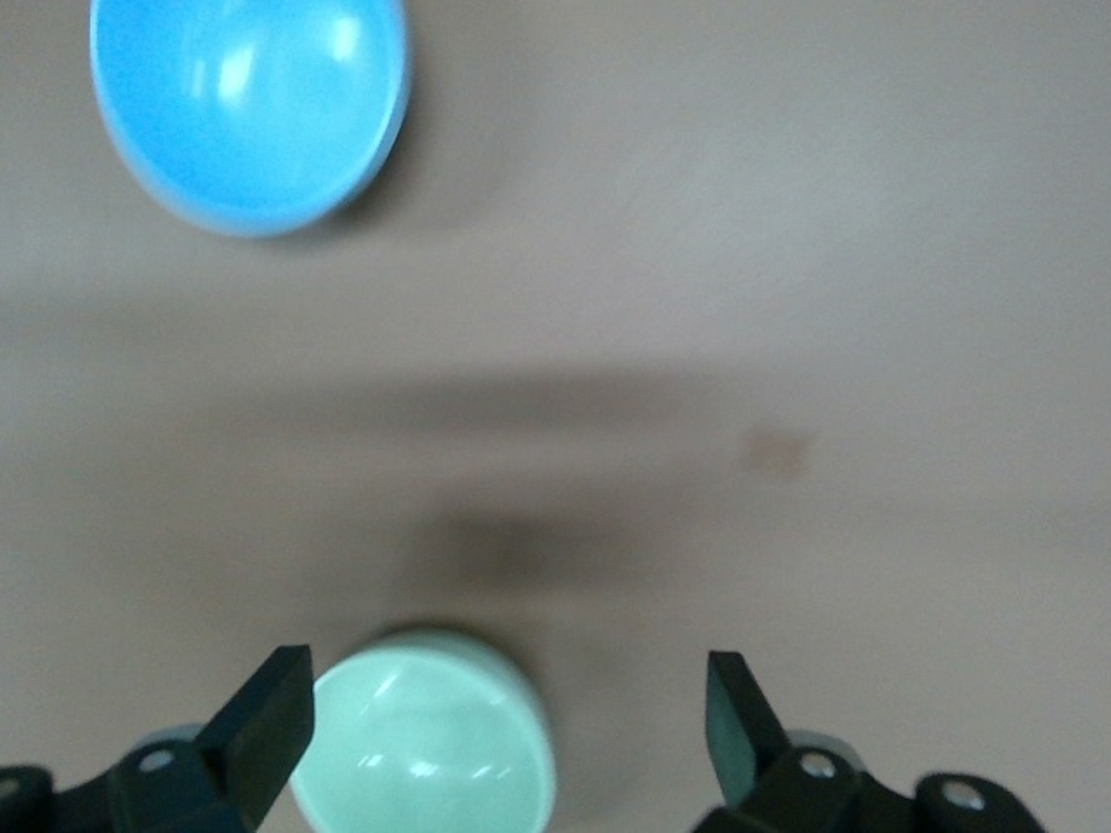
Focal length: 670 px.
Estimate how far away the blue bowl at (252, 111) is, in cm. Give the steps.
True span: about 12.7 cm
Edges: (103, 118), (401, 118)
Span in pixels = 401 - 103 = 298 px
Depth = focal length * true span / span in pixels = 670 * 12.7 / 298 = 28.6 cm
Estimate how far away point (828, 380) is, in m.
0.32
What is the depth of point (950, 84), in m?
0.29
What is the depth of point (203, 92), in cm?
31.3
